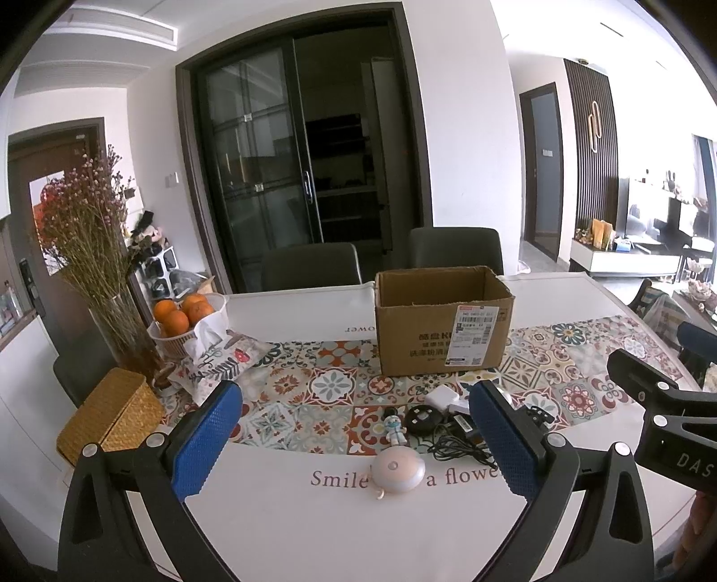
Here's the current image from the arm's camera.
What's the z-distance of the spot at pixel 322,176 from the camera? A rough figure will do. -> That's 121 inches.
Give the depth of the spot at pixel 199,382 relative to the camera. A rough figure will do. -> Close to 18 inches.
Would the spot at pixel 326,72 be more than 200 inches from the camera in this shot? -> no
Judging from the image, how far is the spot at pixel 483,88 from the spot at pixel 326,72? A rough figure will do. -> Approximately 85 inches.
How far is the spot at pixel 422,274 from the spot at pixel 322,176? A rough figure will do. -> It comes to 118 inches.
